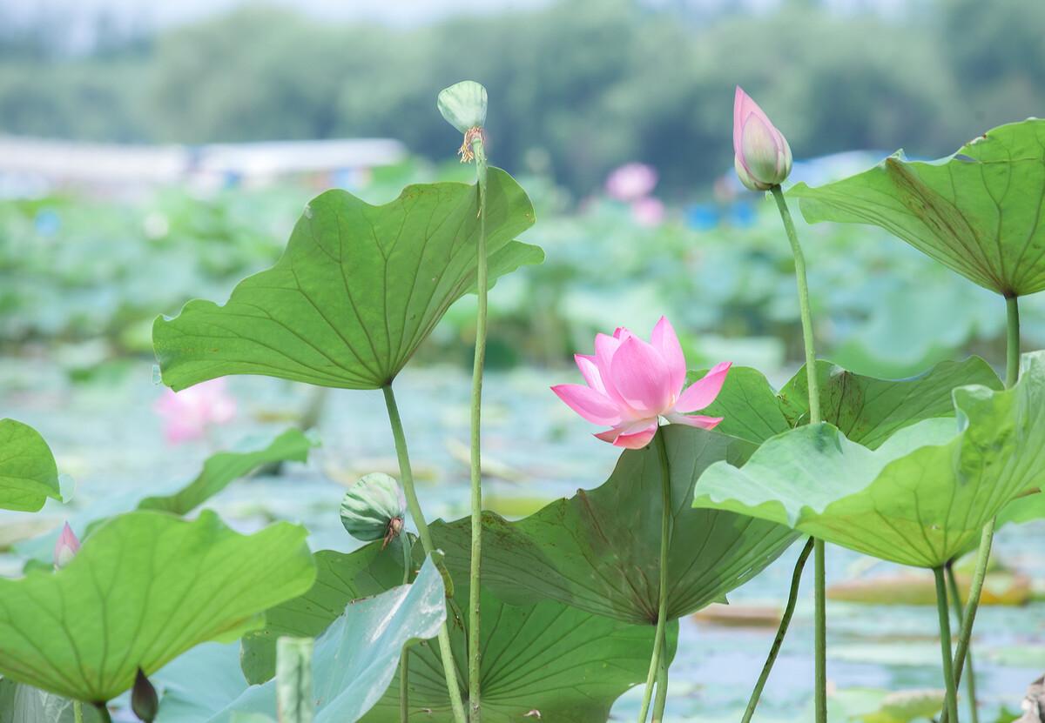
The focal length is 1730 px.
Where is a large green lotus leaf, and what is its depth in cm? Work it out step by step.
Location: (350, 287)
Endpoints: (162, 372), (529, 206)
Size in pixels = sqrt((529 - 162)^2 + (372 - 206)^2) = 403 px
Physical size ≈ 42.8 cm
Distance from the camera = focal length * physical size / size in pixels = 1730 * 42.8 / 403 = 183.7 cm
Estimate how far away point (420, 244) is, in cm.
180.4
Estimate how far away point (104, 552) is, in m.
1.518
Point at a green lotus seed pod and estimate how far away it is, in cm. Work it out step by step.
Location: (373, 508)
Endpoints: (362, 539), (386, 474)
Size in pixels = sqrt((386 - 362)^2 + (539 - 474)^2) = 69 px
Physical size ≈ 7.0 cm
Distance from the camera = focal length * physical size / size in pixels = 1730 * 7.0 / 69 = 175.5 cm
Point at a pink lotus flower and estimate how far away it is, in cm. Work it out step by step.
Location: (639, 385)
Endpoints: (552, 388), (721, 385)
Size in pixels = sqrt((721 - 552)^2 + (388 - 385)^2) = 169 px
Physical size ≈ 17.1 cm
Distance from the camera = focal length * physical size / size in pixels = 1730 * 17.1 / 169 = 175.0 cm
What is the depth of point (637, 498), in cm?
183.5
